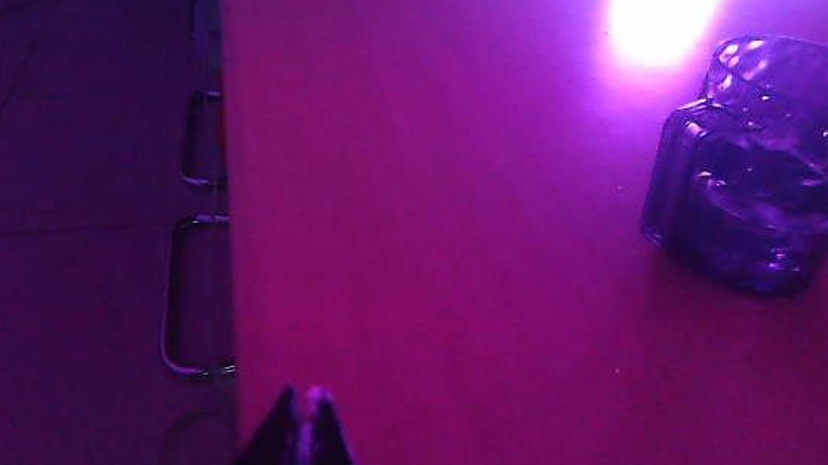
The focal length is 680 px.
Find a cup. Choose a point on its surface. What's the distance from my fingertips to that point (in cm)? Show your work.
Where the fingertips would meet: at (301, 414), depth ≈ 9.5 cm
Cup: at (750, 166), depth ≈ 28.5 cm
Forward = object depth - fingertip depth = 28.5 - 9.5 = 19.0 cm
Right of the fingertips ≈ 16.8 cm
Down from the fingertips ≈ -2.7 cm
Total distance = √(forward² + right² + down²) = √(19.0² + 16.8² + (-2.7)²) = 25.5 cm
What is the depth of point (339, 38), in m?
0.533
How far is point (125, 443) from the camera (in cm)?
117.2
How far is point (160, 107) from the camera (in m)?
2.102
